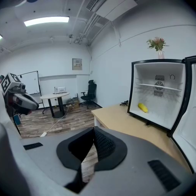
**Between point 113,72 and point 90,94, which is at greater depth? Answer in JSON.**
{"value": "point 90,94"}

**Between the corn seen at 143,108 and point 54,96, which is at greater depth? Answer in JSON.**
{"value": "point 54,96"}

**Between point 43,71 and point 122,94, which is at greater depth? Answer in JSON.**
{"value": "point 43,71"}

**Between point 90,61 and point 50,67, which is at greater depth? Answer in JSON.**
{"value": "point 90,61"}

